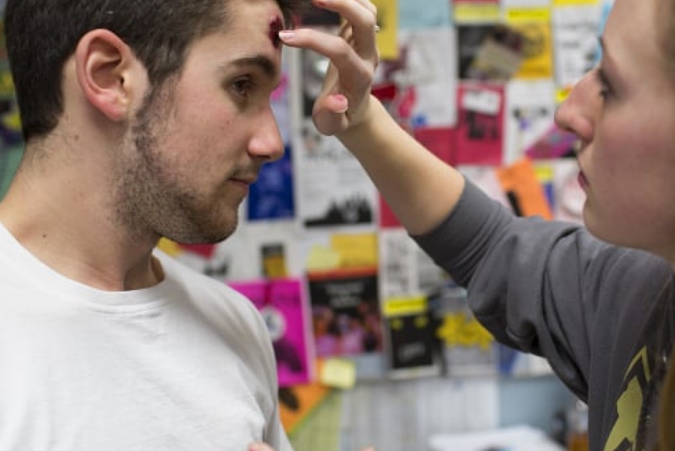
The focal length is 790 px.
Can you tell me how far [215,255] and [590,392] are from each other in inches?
51.0

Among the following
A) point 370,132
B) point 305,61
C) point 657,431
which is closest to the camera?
point 657,431

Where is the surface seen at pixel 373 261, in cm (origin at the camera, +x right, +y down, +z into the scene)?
(10, 10, 216)

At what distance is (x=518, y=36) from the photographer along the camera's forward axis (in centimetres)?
213

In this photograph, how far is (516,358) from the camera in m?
2.21

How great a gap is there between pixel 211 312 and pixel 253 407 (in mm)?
150

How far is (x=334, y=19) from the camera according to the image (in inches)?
81.1

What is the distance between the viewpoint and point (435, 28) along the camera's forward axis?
6.92 feet

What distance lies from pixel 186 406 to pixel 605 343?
21.5 inches

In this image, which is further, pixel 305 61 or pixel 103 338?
pixel 305 61

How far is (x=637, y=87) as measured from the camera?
0.76 meters

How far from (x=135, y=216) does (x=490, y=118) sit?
131 centimetres

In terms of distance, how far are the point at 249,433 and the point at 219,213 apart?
301 mm

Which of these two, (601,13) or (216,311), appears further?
(601,13)

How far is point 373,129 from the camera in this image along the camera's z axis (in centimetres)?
116

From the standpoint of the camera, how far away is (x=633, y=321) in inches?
38.0

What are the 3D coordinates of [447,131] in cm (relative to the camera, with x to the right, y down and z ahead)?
(30, -26, 214)

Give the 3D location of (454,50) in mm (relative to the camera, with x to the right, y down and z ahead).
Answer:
(315, -472, 2116)

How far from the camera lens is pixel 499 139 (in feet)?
7.07

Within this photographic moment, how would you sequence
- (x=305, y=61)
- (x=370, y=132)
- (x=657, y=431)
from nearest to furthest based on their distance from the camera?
(x=657, y=431)
(x=370, y=132)
(x=305, y=61)

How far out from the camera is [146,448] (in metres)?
0.99

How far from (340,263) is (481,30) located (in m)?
0.74

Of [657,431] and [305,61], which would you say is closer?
[657,431]
